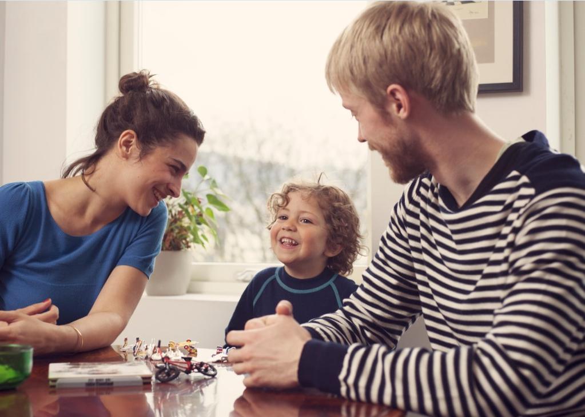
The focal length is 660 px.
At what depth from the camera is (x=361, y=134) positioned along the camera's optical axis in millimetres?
1260

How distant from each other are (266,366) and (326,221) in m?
1.24

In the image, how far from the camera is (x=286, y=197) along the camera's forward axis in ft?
7.47

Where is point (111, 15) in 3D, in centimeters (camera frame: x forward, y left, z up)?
(286, 79, 84)

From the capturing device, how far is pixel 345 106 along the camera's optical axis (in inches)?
49.5

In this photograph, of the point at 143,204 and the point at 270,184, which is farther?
the point at 270,184

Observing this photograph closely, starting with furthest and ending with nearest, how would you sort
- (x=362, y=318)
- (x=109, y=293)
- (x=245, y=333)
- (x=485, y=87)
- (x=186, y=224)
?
1. (x=186, y=224)
2. (x=485, y=87)
3. (x=109, y=293)
4. (x=362, y=318)
5. (x=245, y=333)

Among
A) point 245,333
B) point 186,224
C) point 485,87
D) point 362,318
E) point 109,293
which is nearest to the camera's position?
point 245,333

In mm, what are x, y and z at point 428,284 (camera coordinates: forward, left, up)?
(1281, -264, -148)

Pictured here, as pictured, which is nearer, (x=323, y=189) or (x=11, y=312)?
(x=11, y=312)

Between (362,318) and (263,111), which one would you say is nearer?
(362,318)

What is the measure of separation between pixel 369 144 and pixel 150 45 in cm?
194

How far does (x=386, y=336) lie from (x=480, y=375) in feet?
1.53

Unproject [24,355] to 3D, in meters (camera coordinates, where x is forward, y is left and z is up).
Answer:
(1.05, 0.43, -0.23)

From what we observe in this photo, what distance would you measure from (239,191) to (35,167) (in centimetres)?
84

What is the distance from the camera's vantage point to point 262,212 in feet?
9.07

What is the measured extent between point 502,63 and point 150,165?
3.79 feet

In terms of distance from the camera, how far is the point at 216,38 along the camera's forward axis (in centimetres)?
284

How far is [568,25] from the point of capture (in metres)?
2.28

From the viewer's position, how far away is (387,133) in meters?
1.22

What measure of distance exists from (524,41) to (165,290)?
1.57m

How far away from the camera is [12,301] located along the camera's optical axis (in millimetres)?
1667

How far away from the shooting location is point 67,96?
2652 millimetres
